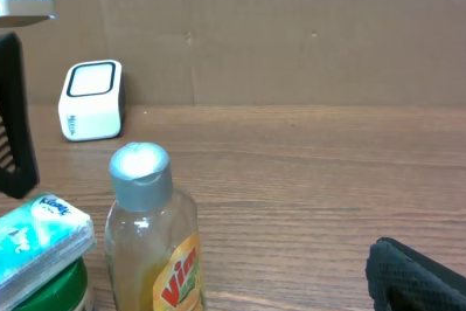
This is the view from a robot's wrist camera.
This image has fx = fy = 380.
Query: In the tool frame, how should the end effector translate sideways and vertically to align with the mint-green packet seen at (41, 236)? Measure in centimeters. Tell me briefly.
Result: Move the gripper 8.6 centimeters left and 8.5 centimeters down.
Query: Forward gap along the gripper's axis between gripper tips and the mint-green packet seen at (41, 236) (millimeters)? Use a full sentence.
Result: The axial distance from the jaws to the mint-green packet seen at (41, 236) is 100 millimeters.
